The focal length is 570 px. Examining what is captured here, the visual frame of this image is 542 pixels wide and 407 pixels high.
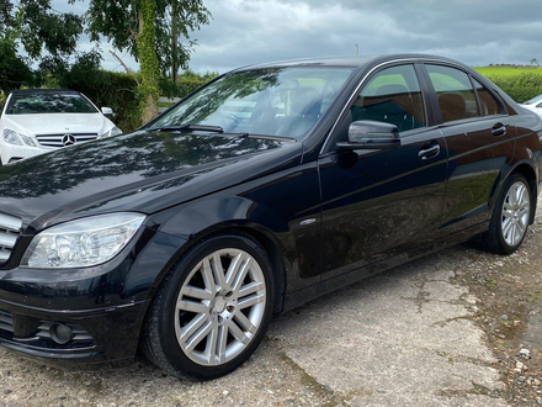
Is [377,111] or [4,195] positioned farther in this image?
[377,111]

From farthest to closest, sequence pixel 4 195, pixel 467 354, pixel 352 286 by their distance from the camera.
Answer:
1. pixel 352 286
2. pixel 467 354
3. pixel 4 195

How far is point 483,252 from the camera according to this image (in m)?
4.89

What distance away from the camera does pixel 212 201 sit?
2.60 m

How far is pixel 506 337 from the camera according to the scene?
3.38 m

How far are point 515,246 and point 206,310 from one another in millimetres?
3237

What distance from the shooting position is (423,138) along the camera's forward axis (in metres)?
3.74

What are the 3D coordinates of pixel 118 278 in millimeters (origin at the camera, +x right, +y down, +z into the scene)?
(-626, 306, 2317)

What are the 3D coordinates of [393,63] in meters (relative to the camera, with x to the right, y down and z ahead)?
(0.81, -0.93, 3.79)

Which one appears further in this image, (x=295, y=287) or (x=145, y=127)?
(x=145, y=127)

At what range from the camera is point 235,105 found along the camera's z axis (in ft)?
12.2

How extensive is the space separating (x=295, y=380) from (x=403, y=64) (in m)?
2.23

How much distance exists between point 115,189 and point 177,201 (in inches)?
12.1

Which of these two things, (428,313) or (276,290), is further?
(428,313)

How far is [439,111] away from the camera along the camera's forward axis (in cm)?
400

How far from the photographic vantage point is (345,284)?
3.35m

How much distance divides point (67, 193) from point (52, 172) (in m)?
0.45

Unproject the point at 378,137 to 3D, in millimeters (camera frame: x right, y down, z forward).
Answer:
(578, -355, 3090)

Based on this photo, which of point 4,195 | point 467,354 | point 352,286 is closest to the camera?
point 4,195

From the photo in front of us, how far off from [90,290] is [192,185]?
66 centimetres

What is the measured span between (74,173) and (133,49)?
14.4 meters

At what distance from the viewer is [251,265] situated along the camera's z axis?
2780mm

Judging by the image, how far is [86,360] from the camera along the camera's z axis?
2.40m
